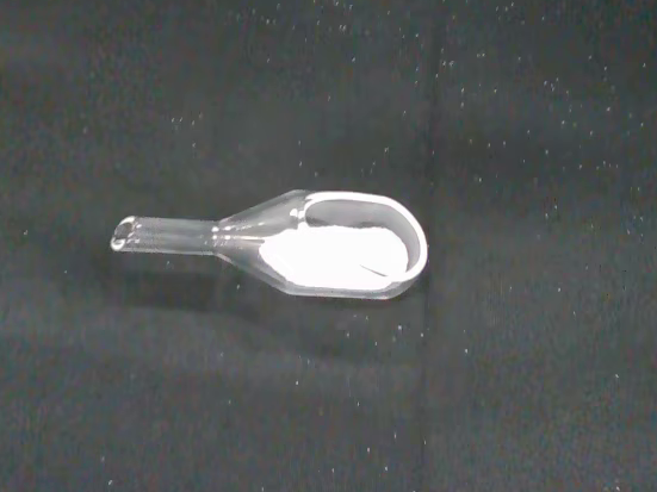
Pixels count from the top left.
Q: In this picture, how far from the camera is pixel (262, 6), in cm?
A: 33.3 cm
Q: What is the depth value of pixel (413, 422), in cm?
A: 23.3 cm
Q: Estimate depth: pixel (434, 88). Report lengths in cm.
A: 31.4 cm
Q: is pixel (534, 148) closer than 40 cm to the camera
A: Yep
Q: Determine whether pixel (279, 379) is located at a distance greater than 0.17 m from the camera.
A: Yep
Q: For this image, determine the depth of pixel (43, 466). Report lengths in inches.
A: 8.5 in
